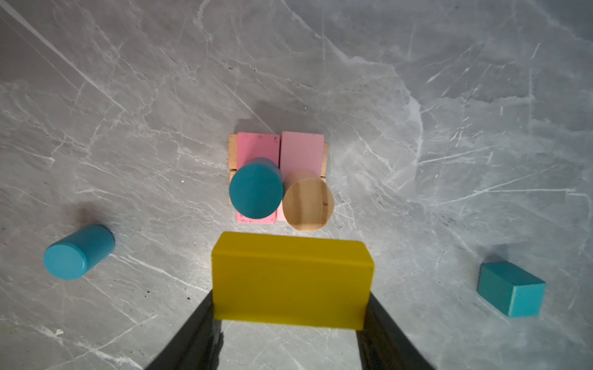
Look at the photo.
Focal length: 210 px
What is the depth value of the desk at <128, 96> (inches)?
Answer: 6.2in
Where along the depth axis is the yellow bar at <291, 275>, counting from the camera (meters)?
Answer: 0.077m
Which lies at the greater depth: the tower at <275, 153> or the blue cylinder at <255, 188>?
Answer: the tower
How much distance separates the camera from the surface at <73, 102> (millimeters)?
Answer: 157mm
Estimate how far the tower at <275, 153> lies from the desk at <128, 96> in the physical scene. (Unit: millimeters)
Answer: 121mm
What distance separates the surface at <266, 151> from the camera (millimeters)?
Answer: 142mm
